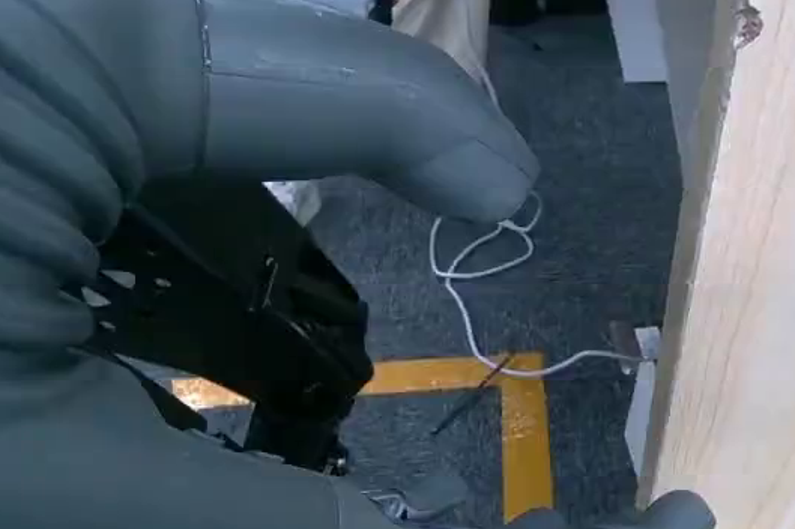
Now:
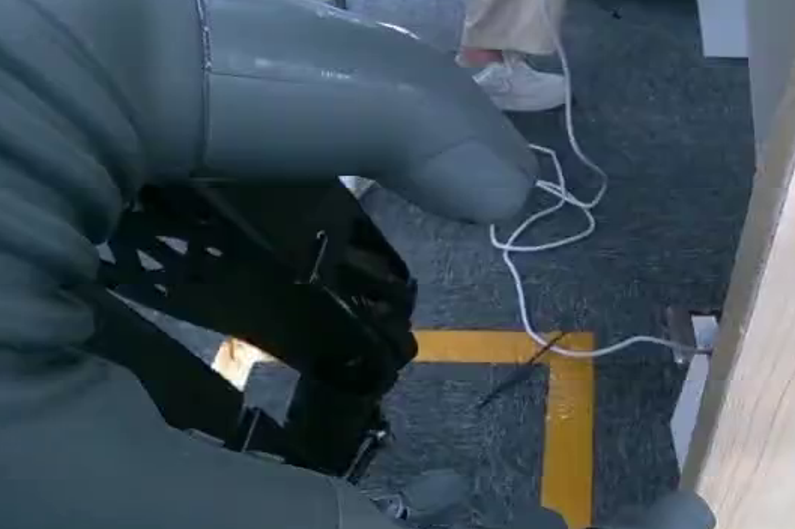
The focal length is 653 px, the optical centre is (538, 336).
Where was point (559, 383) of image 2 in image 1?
[512, 404]
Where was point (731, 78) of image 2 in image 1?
[651, 102]
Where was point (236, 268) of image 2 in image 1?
[186, 299]
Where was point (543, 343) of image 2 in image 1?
[493, 366]
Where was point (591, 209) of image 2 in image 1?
[528, 233]
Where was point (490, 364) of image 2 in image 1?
[441, 391]
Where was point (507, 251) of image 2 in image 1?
[449, 279]
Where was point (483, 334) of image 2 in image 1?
[431, 362]
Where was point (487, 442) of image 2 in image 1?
[445, 468]
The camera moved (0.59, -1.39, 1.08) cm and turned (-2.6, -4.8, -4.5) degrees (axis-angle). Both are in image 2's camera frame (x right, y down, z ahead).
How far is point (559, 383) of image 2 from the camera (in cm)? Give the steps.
In image 1: (512, 404)
Lens distortion: small
With the camera's turn undone = (512, 404) rotated by (2.6, 4.8, 4.5) degrees = (563, 374)
Disparity in y = 374 - 383 = -9 px, too small to triangulate
Estimated depth ≈ 101.9 cm
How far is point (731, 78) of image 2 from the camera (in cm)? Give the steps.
In image 1: (651, 102)
Lens distortion: small
With the camera's turn undone = (651, 102) rotated by (2.6, 4.8, 4.5) degrees = (731, 75)
Disparity in y = 75 - 78 = -3 px, too small to triangulate
Estimated depth ≈ 175.4 cm
